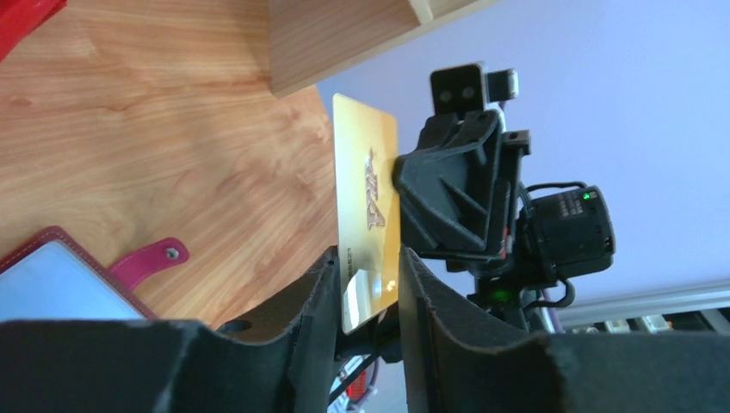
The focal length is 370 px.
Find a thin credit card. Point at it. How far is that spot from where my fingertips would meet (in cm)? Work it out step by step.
Where the fingertips would meet: at (368, 254), depth ≈ 14.9 cm
Thin credit card: at (366, 128), depth ≈ 14.4 cm
Forward = object depth - fingertip depth = 14.4 - 14.9 = -0.5 cm
Right of the fingertips ≈ -0.1 cm
Down from the fingertips ≈ -4.9 cm
Straight-line distance = √(forward² + right² + down²) = √((-0.5)² + (-0.1)² + (-4.9)²) = 4.9 cm
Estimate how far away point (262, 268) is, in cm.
37.5
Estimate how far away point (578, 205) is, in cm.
27.7
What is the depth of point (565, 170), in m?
0.591
